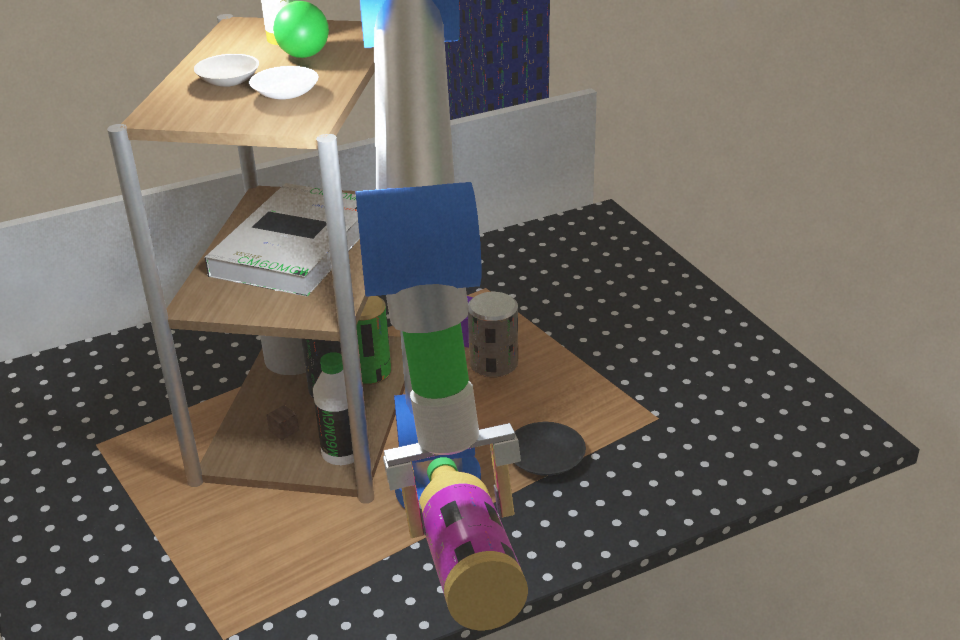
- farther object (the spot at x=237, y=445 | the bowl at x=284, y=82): The spot at x=237, y=445
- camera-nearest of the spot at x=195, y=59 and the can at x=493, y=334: The spot at x=195, y=59
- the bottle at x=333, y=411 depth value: 1.50 meters
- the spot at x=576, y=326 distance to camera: 1.83 meters
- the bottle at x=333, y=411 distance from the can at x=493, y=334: 0.29 meters
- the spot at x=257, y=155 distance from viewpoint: 3.72 meters
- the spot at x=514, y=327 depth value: 1.69 meters
